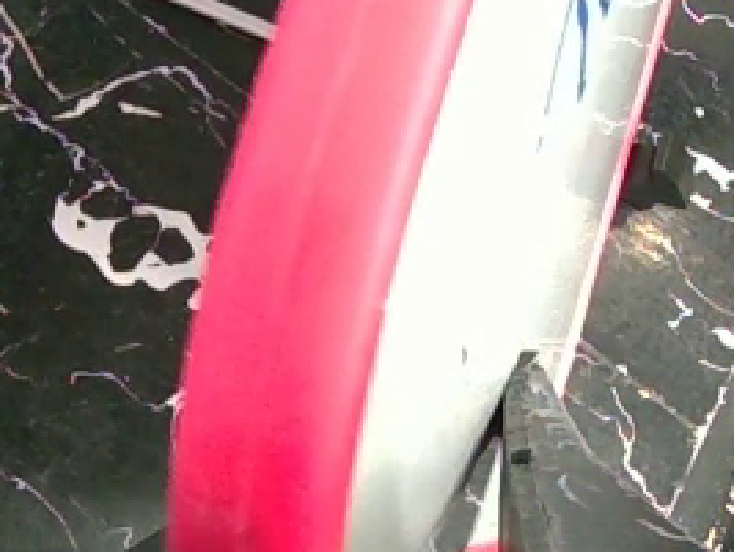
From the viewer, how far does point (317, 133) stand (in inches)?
2.42

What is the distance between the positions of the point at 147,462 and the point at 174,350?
1.17 inches

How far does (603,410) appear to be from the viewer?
32.8 cm

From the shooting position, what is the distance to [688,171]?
0.35 metres

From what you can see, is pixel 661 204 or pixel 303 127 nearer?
pixel 303 127

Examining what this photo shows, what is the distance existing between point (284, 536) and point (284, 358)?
10 mm

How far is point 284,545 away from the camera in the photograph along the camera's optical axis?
6.1 centimetres

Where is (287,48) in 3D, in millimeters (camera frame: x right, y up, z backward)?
(-5, 13, -63)

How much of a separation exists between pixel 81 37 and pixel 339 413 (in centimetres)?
24.8

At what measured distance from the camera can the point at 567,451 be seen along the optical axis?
0.11m

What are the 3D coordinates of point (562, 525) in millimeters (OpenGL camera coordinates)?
(16, -21, -89)

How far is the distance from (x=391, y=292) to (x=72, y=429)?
0.23 meters

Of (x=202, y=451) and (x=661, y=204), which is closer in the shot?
(x=202, y=451)

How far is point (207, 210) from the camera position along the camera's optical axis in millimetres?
294

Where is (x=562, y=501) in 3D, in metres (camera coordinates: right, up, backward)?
(0.017, -0.020, -0.095)

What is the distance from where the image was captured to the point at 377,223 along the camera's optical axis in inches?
2.41

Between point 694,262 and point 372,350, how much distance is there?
30.4cm

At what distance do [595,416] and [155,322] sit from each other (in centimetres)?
13.6

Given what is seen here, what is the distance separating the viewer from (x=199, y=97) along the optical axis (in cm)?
29.6

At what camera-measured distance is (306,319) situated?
6.1 centimetres
